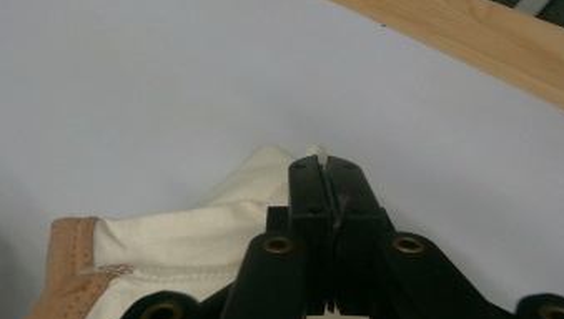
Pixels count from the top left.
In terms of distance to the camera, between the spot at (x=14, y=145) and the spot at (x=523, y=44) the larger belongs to the spot at (x=523, y=44).
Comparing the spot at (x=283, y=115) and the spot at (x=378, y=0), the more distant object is the spot at (x=378, y=0).
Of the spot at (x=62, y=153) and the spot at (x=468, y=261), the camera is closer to the spot at (x=468, y=261).
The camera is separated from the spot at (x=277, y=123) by 22 centimeters.
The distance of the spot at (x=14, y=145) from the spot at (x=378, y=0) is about 29 centimeters.
